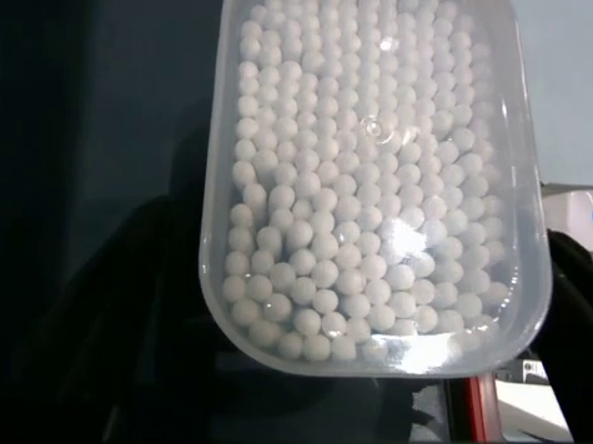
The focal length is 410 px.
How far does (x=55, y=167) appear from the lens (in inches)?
6.47

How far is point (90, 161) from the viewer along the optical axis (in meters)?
0.164

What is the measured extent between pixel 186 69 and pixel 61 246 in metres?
0.087

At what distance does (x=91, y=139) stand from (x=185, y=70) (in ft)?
0.155

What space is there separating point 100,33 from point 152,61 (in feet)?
0.092

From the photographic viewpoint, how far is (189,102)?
0.167 m

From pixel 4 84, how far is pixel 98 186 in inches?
2.42

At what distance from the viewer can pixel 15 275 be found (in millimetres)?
156

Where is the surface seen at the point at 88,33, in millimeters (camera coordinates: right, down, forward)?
(-89, -81, 176)

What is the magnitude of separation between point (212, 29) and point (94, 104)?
5.8 centimetres

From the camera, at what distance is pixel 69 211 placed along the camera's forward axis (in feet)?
0.529

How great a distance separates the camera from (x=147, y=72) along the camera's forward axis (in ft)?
0.559

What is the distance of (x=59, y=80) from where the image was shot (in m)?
0.171

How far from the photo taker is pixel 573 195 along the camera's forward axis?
0.674m

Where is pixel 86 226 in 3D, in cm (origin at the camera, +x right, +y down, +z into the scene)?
(-8.2, 0.2, 16.0)

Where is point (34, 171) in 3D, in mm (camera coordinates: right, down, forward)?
(-105, -20, 164)

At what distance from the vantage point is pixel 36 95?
170 mm

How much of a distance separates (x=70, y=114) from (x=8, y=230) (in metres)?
0.052
